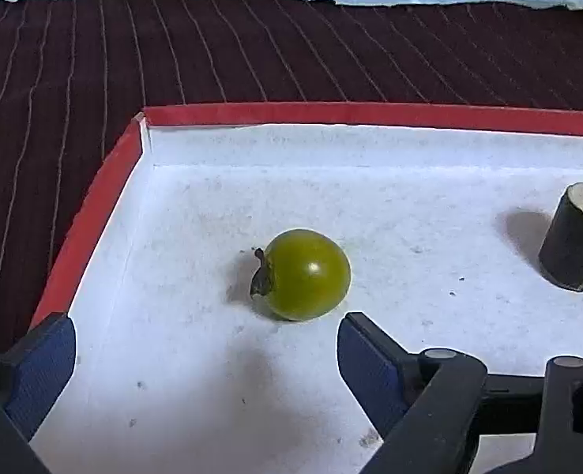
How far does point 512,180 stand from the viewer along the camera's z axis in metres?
0.290

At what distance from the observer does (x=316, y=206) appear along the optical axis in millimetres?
276

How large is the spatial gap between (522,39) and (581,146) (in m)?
0.175

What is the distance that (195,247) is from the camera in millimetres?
255

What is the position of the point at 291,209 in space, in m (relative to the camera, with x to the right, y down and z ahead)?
(0.000, -0.013, 0.273)

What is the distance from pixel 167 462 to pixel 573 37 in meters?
0.442

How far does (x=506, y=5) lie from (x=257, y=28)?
0.722 ft

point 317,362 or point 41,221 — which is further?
point 41,221

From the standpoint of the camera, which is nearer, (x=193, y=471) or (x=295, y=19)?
(x=193, y=471)

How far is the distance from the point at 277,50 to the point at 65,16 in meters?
0.204

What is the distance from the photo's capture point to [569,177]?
0.294 metres

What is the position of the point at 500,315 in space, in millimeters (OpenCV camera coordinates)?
(85, 33, 229)

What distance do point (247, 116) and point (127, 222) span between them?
0.252ft

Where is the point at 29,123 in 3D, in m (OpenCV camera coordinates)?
(-0.160, -0.068, 0.332)

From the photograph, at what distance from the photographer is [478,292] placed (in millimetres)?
239

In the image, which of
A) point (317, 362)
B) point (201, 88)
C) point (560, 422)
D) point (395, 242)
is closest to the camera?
point (560, 422)

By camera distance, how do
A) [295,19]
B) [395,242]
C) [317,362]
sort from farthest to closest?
[295,19]
[395,242]
[317,362]

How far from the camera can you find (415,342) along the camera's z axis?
0.221 metres

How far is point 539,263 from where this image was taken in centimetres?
24.9

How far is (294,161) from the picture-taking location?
0.959 feet

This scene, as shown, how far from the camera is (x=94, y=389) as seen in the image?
19.8 cm

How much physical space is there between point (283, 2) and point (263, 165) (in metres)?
0.231

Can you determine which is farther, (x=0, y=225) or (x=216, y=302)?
(x=0, y=225)
